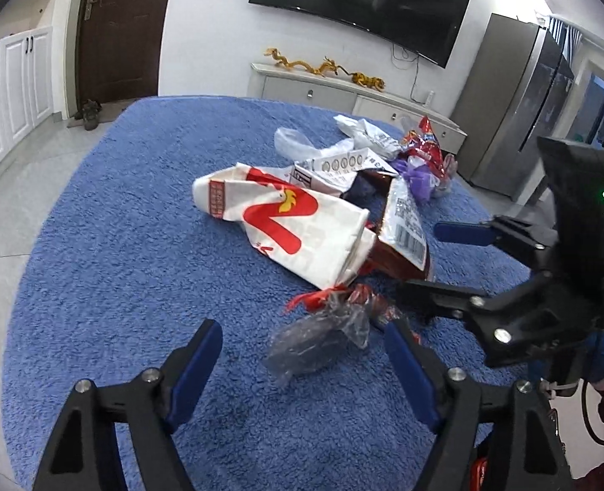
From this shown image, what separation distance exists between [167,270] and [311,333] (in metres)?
0.109

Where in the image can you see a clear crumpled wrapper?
(316, 339)

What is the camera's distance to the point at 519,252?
14.4cm

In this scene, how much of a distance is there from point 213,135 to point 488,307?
0.345m

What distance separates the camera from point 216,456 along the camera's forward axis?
91 millimetres

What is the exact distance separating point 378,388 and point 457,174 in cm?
241.8

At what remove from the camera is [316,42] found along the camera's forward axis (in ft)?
4.260

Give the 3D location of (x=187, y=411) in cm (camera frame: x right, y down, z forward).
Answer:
(-3.7, 5.2, 6.4)

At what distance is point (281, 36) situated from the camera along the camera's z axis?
4.010 feet

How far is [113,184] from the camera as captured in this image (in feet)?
0.664

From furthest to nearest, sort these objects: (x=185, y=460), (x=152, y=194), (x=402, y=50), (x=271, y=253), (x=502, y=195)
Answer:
(x=502, y=195), (x=402, y=50), (x=152, y=194), (x=271, y=253), (x=185, y=460)

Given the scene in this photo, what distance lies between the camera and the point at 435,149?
309mm

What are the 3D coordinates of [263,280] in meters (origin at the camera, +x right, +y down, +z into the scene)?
(-0.027, 0.024, 0.174)

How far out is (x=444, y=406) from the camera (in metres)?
0.059

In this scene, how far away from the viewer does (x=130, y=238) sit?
0.168m

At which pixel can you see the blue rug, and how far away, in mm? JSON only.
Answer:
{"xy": [110, 272], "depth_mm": 144}

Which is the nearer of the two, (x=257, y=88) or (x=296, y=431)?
(x=296, y=431)

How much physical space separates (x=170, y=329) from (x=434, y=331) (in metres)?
0.188

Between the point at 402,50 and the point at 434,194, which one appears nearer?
the point at 434,194
